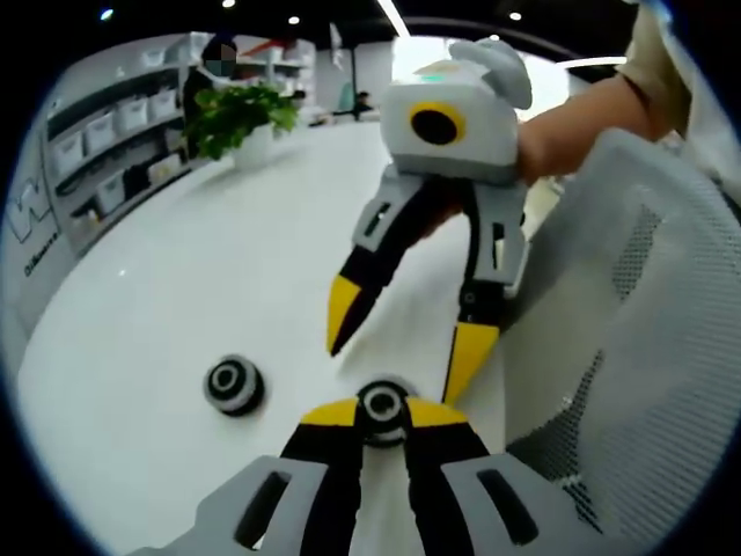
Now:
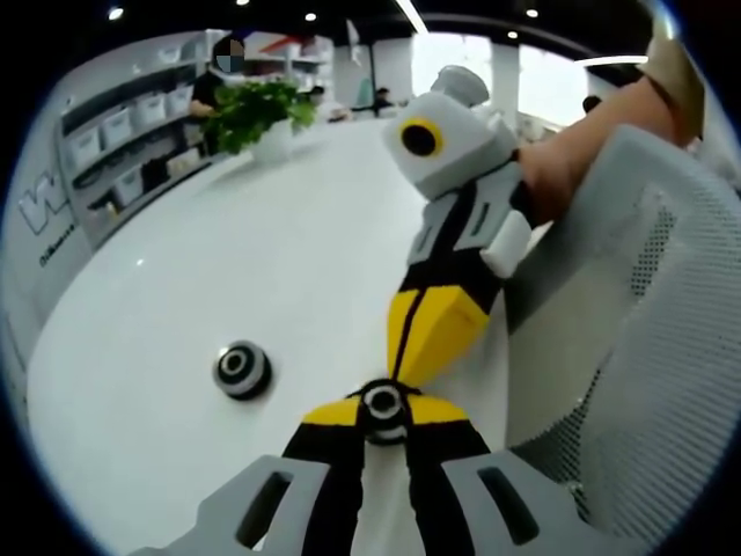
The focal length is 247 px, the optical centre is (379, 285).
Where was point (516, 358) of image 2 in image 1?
[508, 360]
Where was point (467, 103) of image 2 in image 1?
moved
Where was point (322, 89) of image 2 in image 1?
[303, 94]
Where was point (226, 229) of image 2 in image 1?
[208, 237]
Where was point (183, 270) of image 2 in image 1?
[166, 280]
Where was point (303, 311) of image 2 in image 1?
[292, 321]
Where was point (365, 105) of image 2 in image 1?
[346, 110]
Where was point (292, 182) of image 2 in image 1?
[274, 188]
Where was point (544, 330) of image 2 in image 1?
[535, 331]
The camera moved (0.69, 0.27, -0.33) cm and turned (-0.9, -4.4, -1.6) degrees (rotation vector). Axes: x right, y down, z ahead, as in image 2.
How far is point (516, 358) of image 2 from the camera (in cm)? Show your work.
Match in image 1: (508, 360)
Lens distortion: too large to triangulate
Depth ≈ 18.5 cm
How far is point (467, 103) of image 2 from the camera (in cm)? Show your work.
Match in image 1: it moved, so can't triangulate
Depth ≈ 11.4 cm
